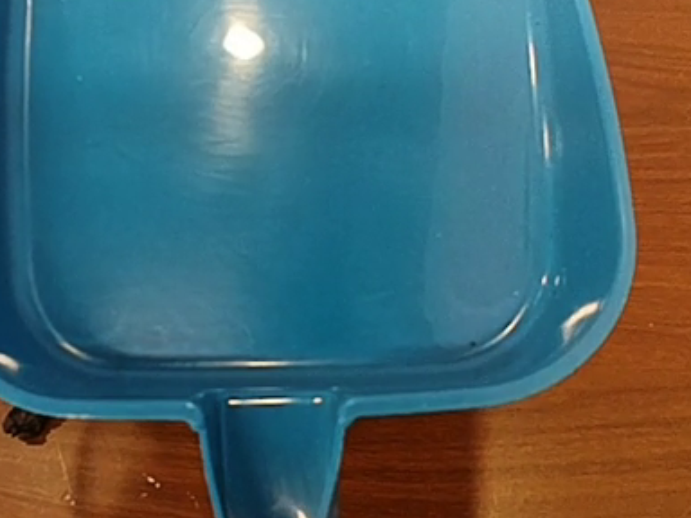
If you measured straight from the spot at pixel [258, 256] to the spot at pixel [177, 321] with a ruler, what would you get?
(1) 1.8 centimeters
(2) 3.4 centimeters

1

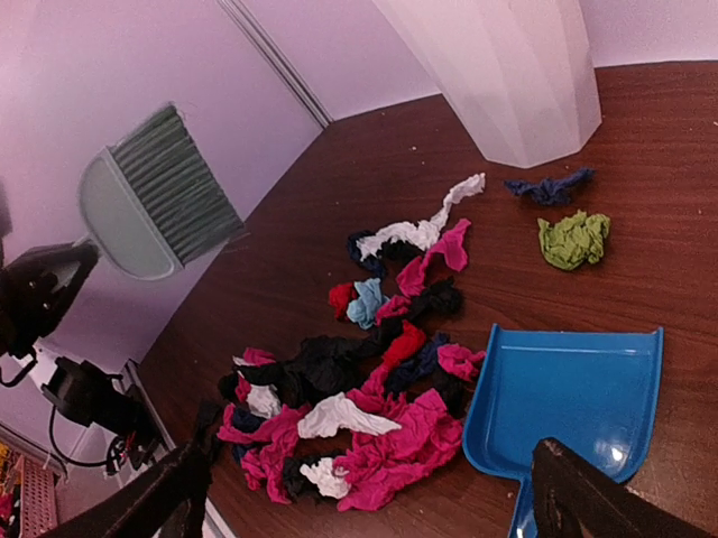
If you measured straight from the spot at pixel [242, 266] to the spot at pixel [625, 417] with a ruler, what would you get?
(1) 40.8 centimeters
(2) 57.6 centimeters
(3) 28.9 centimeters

2

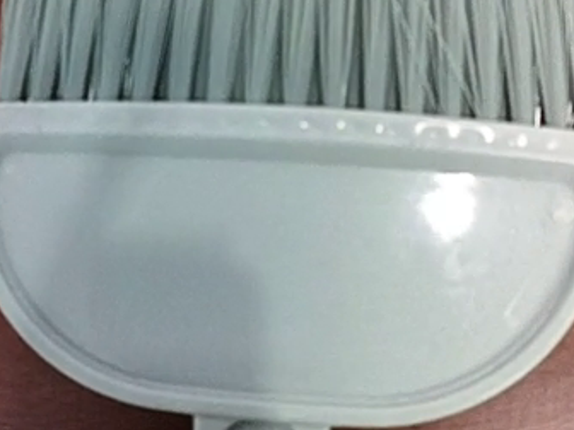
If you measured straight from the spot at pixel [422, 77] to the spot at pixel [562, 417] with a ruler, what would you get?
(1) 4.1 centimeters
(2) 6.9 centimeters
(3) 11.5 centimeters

2

